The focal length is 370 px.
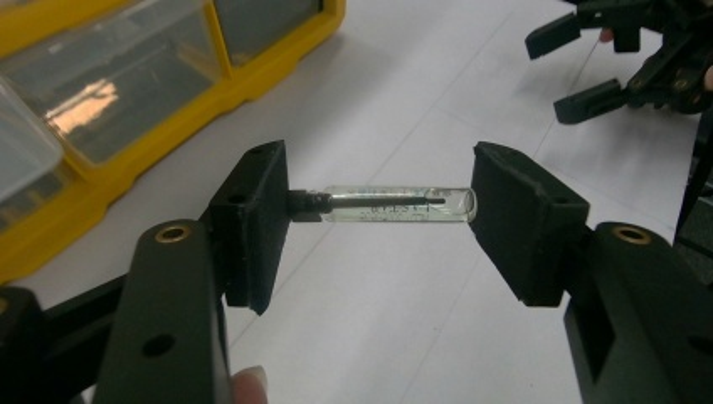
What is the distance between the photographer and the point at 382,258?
0.238 meters

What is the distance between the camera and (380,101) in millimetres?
315

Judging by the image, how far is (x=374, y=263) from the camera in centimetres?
23.6

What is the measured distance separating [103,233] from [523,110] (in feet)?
1.117

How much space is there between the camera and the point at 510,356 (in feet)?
0.692

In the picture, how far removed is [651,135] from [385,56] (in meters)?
0.246

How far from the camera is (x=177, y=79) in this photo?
9.69 inches

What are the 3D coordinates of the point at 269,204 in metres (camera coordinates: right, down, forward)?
(-0.020, 0.001, 0.086)

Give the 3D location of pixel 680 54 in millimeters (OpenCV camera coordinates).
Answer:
(209, -95, 234)

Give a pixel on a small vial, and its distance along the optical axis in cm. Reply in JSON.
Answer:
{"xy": [396, 204], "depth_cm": 9.1}

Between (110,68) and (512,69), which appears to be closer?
(110,68)

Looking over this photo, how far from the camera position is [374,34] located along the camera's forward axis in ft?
1.202

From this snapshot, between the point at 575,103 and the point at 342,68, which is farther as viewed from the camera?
the point at 342,68

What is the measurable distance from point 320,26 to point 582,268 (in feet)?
1.034

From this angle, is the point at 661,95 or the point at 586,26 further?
the point at 586,26

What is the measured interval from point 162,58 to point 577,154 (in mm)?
317

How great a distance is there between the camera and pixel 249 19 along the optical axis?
27.1 centimetres

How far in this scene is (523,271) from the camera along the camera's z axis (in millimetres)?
85
